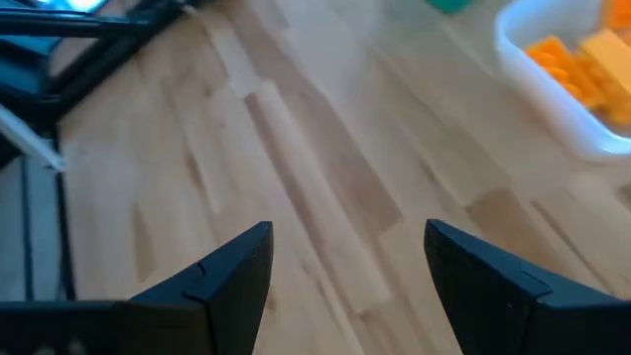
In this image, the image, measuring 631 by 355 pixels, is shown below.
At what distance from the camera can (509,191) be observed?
0.835 feet

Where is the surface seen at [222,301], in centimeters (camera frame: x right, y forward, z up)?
(-1.9, 6.5, -2.5)

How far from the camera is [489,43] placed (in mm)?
296

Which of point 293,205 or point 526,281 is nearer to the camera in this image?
point 526,281

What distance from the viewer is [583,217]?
9.06 inches

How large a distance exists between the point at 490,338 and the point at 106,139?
556 mm

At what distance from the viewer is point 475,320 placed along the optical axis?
7.6cm

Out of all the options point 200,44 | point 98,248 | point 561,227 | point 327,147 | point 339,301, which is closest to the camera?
point 561,227

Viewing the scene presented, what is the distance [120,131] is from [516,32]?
507 mm

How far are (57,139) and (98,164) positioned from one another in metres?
0.139

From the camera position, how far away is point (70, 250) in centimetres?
44.7

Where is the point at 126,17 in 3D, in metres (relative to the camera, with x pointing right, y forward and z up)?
(-0.286, 0.489, 0.243)

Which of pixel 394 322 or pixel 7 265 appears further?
pixel 7 265

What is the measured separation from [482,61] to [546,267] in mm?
185

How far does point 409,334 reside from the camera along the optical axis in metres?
0.254

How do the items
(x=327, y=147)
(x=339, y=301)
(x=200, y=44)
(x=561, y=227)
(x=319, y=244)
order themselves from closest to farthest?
(x=561, y=227), (x=339, y=301), (x=319, y=244), (x=327, y=147), (x=200, y=44)

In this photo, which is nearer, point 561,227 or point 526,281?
point 526,281

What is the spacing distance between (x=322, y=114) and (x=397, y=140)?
87 mm

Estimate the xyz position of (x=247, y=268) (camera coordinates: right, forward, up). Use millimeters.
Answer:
(-17, 79, -22)

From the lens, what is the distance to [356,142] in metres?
0.321

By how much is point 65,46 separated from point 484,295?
0.758 meters

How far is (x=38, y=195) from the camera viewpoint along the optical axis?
20.32 inches

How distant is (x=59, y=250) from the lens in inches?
18.02
